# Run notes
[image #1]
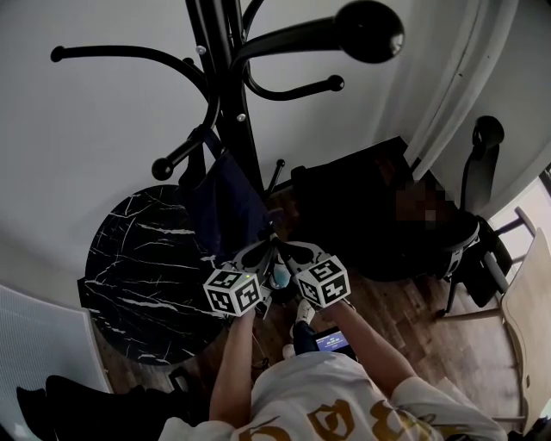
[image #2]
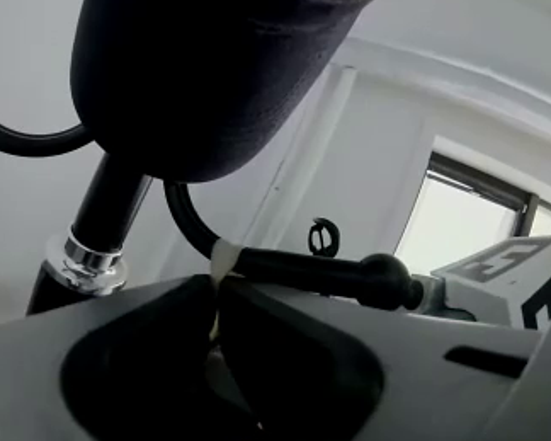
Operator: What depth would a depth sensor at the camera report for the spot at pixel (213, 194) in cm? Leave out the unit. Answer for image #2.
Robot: 150.5
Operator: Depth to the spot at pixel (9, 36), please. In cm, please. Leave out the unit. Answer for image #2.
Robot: 27.1
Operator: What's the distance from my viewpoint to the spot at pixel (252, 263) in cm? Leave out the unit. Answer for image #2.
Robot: 11.5
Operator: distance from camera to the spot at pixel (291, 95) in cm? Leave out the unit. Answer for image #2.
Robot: 9.3
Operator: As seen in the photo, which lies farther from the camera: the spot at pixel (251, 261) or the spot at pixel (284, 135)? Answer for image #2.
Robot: spot at pixel (284, 135)
